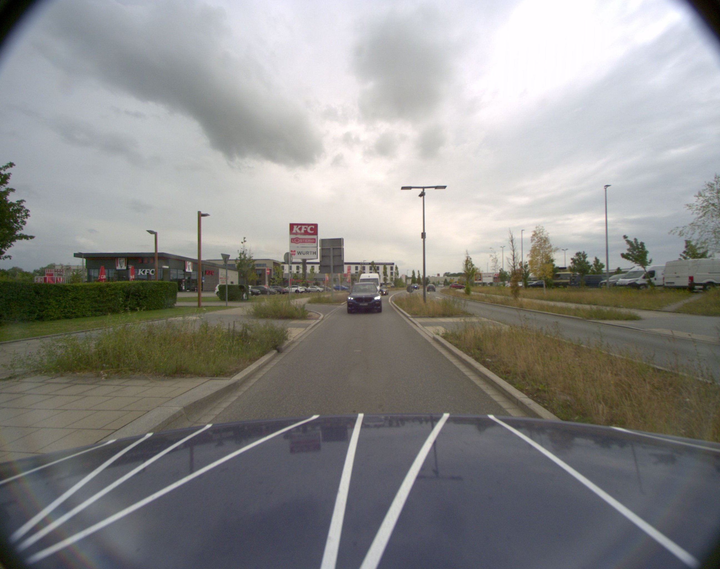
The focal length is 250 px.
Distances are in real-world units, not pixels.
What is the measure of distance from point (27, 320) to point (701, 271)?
37964 mm

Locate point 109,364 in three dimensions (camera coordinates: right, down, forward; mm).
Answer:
(-3932, 1208, 3951)

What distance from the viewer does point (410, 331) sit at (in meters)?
8.50

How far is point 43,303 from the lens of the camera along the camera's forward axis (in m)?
8.95

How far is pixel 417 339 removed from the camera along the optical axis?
24.3ft

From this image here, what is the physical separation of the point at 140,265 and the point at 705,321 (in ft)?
199

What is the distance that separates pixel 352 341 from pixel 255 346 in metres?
2.63

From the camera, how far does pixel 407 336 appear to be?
7.85 metres

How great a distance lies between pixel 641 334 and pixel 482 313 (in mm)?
5960

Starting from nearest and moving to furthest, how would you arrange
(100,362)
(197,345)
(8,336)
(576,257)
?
(100,362) → (197,345) → (8,336) → (576,257)

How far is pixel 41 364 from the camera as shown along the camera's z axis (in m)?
4.07

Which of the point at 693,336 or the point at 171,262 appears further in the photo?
the point at 171,262

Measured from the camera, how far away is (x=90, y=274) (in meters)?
43.1

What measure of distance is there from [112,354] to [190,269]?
51.9 metres

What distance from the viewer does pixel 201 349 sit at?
518 cm

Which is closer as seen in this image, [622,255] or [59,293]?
[59,293]

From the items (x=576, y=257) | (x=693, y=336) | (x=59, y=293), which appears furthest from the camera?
(x=576, y=257)

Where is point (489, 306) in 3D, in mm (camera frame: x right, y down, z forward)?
(9458, 1397, 18727)

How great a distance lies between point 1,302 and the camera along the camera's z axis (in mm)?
7867

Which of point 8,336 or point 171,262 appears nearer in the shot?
point 8,336

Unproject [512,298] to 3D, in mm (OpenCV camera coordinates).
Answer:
(11119, 812, 18617)

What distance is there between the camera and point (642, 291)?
21.6m

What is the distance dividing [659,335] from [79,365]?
14538 millimetres
